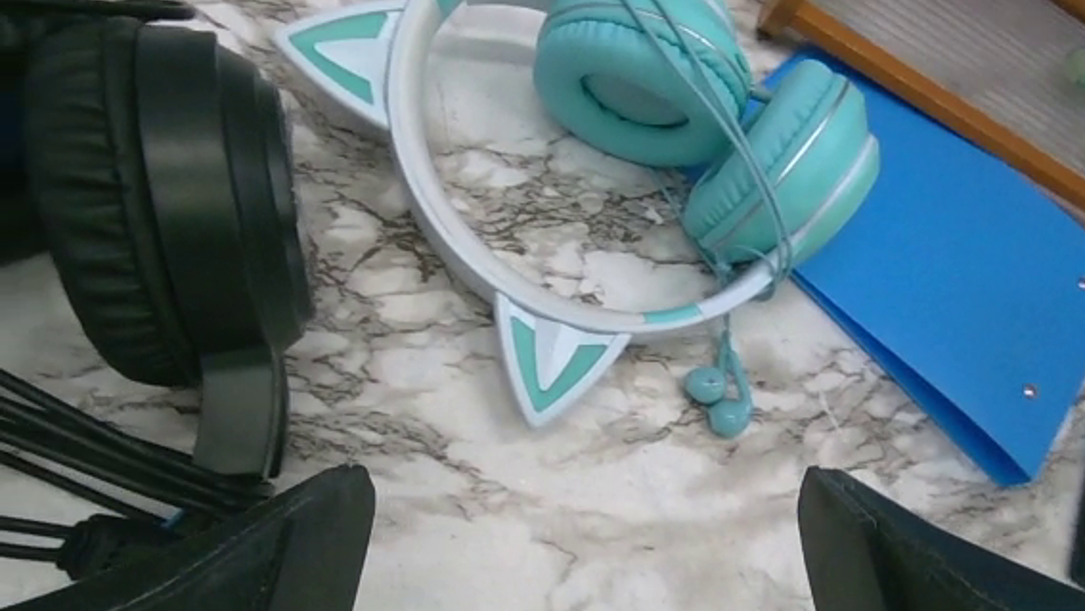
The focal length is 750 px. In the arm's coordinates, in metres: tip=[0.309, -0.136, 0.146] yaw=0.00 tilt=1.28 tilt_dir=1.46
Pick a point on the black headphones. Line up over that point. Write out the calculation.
Black headphones: at (146, 163)
Going straight down, the gripper lands at: (468, 580)
Gap right in the picture ≈ -0.099 m
Gap up in the picture ≈ 0.077 m
Picture right, in the arm's axes = (cos(yaw), sin(yaw)) = (cos(0.00), sin(0.00)) = (1.000, 0.000)
Picture up, in the arm's axes = (-sin(yaw), cos(yaw)) = (0.000, 1.000)
Move = gap right × picture right + gap up × picture up = -0.099 × (1.000, 0.000) + 0.077 × (0.000, 1.000) = (-0.099, 0.077) m
Goal = tip + move = (0.309, -0.136) + (-0.099, 0.077) = (0.210, -0.059) m
Length of the move = √((-0.099)² + 0.077²) = 0.125 m
Lined up before the move (within 0.02 m)? 0.125 ≥ 0.02, so no
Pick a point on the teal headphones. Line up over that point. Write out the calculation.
Teal headphones: at (640, 71)
Going straight down, the gripper lands at: (468, 580)
Gap right in the picture ≈ 0.038 m
Gap up in the picture ≈ 0.179 m
Picture right, in the arm's axes = (cos(yaw), sin(yaw)) = (cos(0.00), sin(0.00)) = (1.000, 0.000)
Picture up, in the arm's axes = (-sin(yaw), cos(yaw)) = (0.000, 1.000)
Move = gap right × picture right + gap up × picture up = 0.038 × (1.000, 0.000) + 0.179 × (0.000, 1.000) = (0.038, 0.179) m
Goal = tip + move = (0.309, -0.136) + (0.038, 0.179) = (0.347, 0.043) m
Length of the move = √(0.038² + 0.179²) = 0.183 m
Lined up before the move (within 0.02 m)? 0.183 ≥ 0.02, so no
